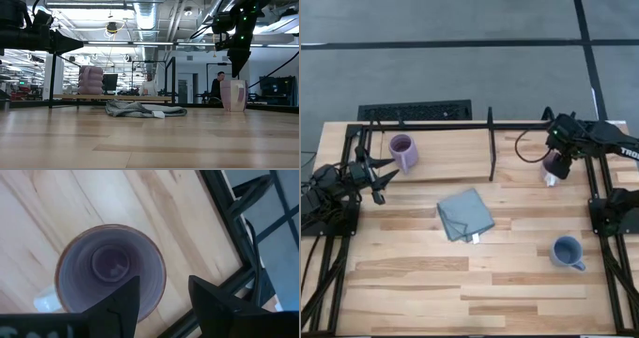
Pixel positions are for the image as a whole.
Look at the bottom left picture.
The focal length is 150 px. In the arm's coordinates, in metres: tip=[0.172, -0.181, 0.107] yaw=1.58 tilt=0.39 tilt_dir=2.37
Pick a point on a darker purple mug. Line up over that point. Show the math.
Darker purple mug: pixel (109, 270)
Going straight down, the gripper lands at: (134, 260)
Gap right in the image ≈ -0.036 m
Gap up in the image ≈ -0.013 m
Image right, in the arm's axes = (cos(yaw), sin(yaw)) = (cos(1.58), sin(1.58)) = (-0.009, 1.000)
Image up, in the arm's axes = (-sin(yaw), cos(yaw)) = (-1.000, -0.009)
Move = gap right × image right + gap up × image up = -0.036 × (-0.009, 1.000) + (-0.013) × (-1.000, -0.009) = (0.013, -0.036) m
Goal = tip + move = (0.172, -0.181) + (0.013, -0.036) = (0.185, -0.217) m
Distance to move = √(0.013² + (-0.036)²) = 0.038 m
Lined up to begin with (within 0.02 m)? 0.038 ≥ 0.02, so no
